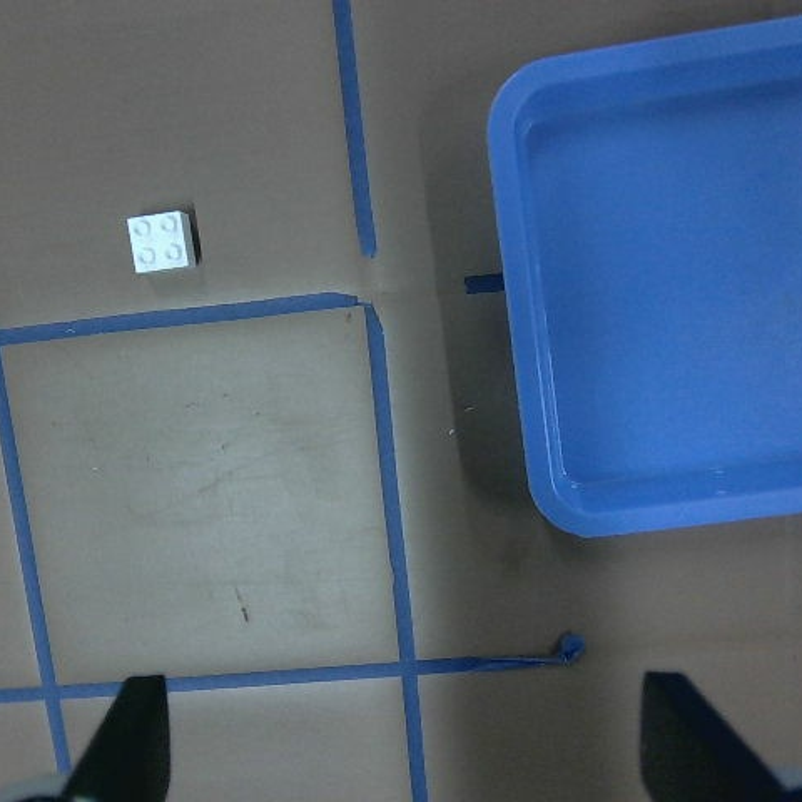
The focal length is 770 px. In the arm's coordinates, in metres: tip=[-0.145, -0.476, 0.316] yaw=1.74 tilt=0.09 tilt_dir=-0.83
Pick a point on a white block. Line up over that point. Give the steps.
White block: at (161, 238)
Spot straight below the gripper: (406, 417)
Error right in the image ≈ -0.146 m
Error up in the image ≈ 0.110 m
Image right, in the arm's axes = (cos(yaw), sin(yaw)) = (cos(1.74), sin(1.74)) = (-0.168, 0.986)
Image up, in the arm's axes = (-sin(yaw), cos(yaw)) = (-0.986, -0.168)
Move = error right · image right + error up · image up = -0.146 · (-0.168, 0.986) + 0.110 · (-0.986, -0.168) = (-0.084, -0.162) m
Target = tip + move = (-0.145, -0.476) + (-0.084, -0.162) = (-0.229, -0.638) m
Distance to move = √((-0.084)² + (-0.162)²) = 0.182 m
Lined up already (within 0.02 m)? 0.182 ≥ 0.02, so no
